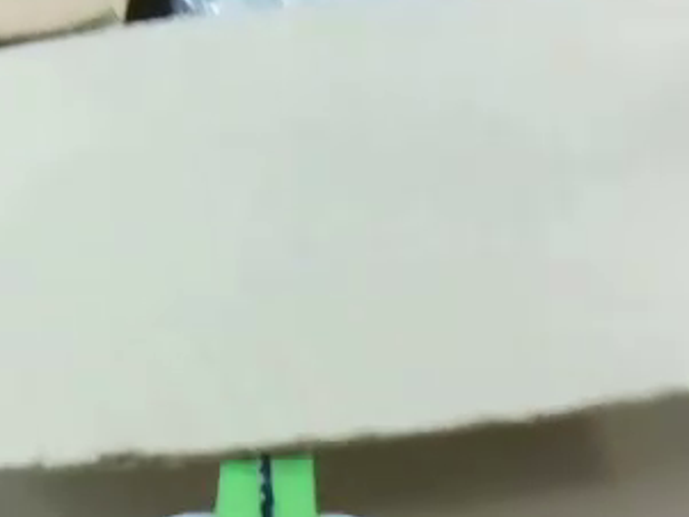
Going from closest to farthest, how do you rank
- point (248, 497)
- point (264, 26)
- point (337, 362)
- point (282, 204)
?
point (248, 497)
point (337, 362)
point (282, 204)
point (264, 26)

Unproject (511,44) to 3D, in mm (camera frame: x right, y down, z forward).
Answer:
(44, -54, 201)

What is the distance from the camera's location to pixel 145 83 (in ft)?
0.657

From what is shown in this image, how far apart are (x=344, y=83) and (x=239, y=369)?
8.0cm

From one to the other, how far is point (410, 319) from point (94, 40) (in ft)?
0.400

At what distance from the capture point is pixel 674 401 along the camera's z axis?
25.0 cm

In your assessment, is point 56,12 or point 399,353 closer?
point 399,353

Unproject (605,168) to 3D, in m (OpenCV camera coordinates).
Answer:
(0.059, -0.020, 0.175)

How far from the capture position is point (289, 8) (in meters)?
0.214

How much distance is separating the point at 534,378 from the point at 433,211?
0.140ft

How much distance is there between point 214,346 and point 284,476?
30 mm

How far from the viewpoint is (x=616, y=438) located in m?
0.245

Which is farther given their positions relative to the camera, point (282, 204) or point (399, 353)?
point (282, 204)

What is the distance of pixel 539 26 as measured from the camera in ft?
0.671

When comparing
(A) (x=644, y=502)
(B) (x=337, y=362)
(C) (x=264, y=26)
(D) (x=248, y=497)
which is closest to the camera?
(D) (x=248, y=497)

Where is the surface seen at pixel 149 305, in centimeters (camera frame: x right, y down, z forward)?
(-3.9, 1.0, 16.1)

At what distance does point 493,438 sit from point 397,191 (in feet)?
0.352

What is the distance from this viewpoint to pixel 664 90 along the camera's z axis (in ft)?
0.623

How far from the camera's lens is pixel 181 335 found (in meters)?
0.156

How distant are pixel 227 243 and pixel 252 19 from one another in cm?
7.5

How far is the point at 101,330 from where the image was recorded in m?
0.158

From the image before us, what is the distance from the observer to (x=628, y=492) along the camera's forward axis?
23.4 centimetres

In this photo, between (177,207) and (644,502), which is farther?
(644,502)
